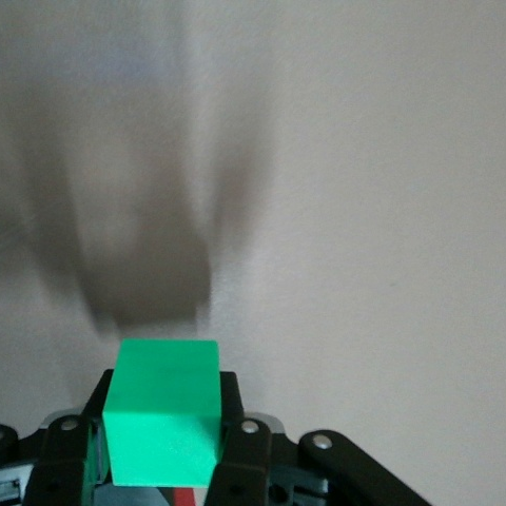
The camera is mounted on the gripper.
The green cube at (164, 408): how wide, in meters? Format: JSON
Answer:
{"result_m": 0.034}
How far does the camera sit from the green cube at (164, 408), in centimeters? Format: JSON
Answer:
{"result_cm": 11.8}
